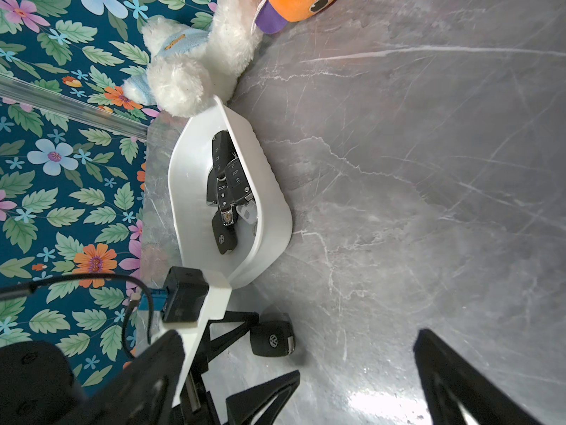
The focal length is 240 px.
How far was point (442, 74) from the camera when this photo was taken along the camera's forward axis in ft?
0.64

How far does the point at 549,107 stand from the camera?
15.1cm

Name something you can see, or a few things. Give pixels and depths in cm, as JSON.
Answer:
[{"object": "key", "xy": [271, 340], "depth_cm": 26.9}, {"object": "white storage box", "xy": [265, 191], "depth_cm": 25.3}]

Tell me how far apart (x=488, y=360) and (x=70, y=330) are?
77.6cm

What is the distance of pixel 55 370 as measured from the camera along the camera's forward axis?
135mm

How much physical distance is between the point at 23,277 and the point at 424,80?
0.80 metres

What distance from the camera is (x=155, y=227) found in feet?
1.86

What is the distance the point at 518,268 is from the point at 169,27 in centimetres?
52.3

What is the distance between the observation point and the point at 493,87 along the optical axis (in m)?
0.17

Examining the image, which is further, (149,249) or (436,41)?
(149,249)

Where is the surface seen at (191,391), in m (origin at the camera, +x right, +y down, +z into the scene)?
(-0.074, 0.134, 0.197)

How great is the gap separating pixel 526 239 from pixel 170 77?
1.149 feet

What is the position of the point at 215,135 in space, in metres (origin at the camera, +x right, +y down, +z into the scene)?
(-0.098, -0.105, 0.349)

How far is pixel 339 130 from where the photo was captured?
0.26m

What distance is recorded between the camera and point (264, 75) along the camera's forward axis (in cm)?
35.4

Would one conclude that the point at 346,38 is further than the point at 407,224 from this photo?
Yes

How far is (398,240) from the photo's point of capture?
20.4cm
